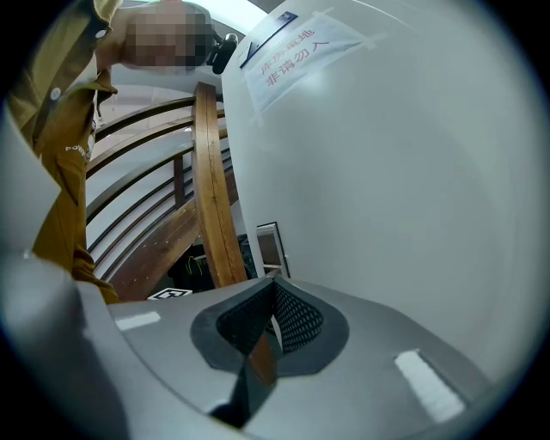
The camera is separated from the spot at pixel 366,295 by 7 in.
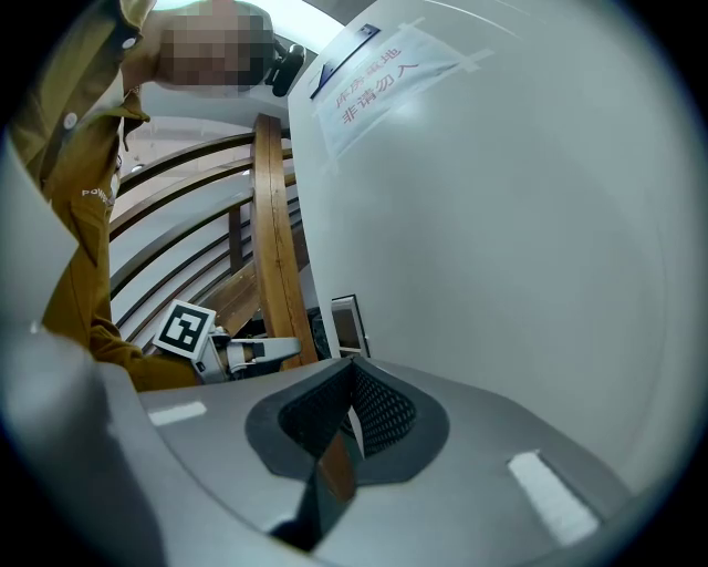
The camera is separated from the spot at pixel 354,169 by 11 in.
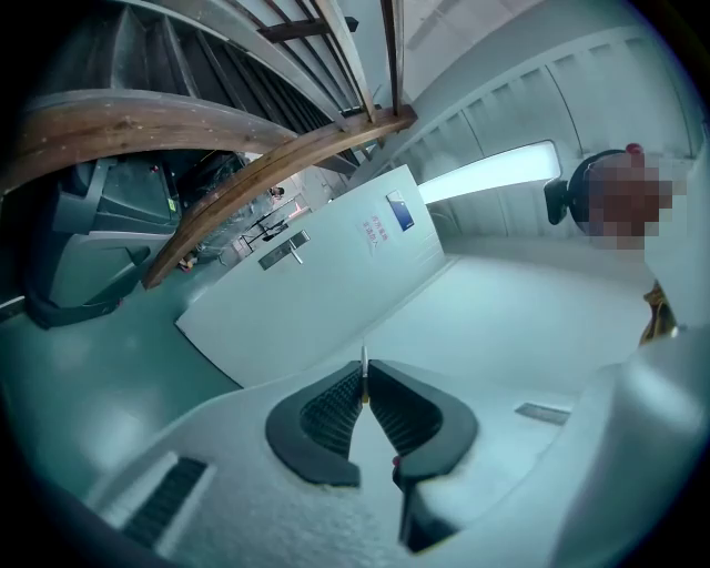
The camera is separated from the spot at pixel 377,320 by 49 in.
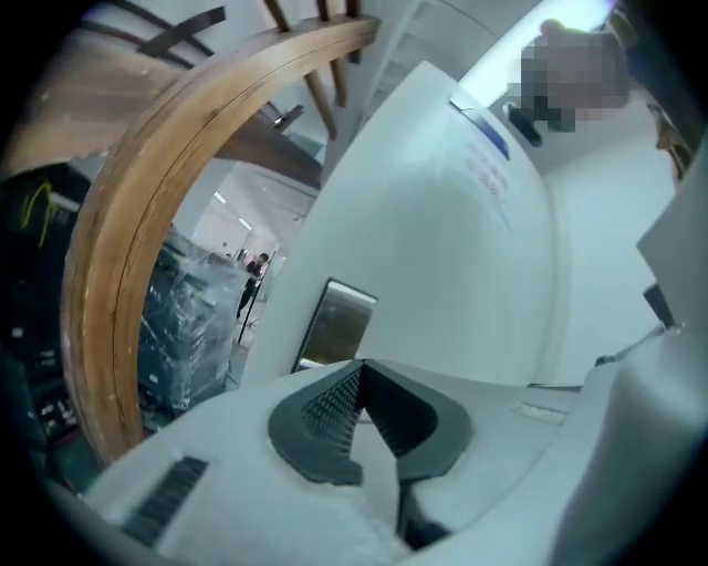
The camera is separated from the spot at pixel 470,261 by 11 in.
